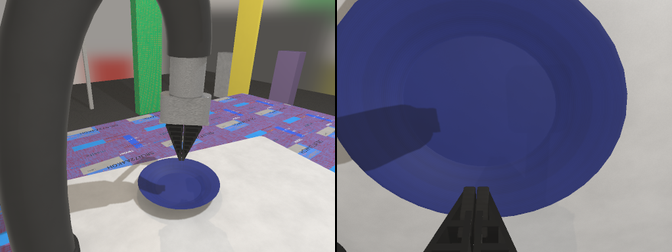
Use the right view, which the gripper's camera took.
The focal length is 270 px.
### which one is more distant the spot at pixel (663, 219) or the spot at pixel (553, 129)
the spot at pixel (663, 219)

### Let me know whether the plate at (475, 90) is farther from the camera than 37 centimeters. Write 1 for yes and 0 for no.
0

### Out of the spot at pixel (540, 247) and the spot at pixel (459, 118), which one is the farther away?
the spot at pixel (540, 247)

### How big is the depth gap between the spot at pixel (556, 133) and the spot at pixel (615, 90)?
4.0 centimeters

### How far into the scene is the spot at pixel (516, 175), counting from the camera?
22.5 centimeters

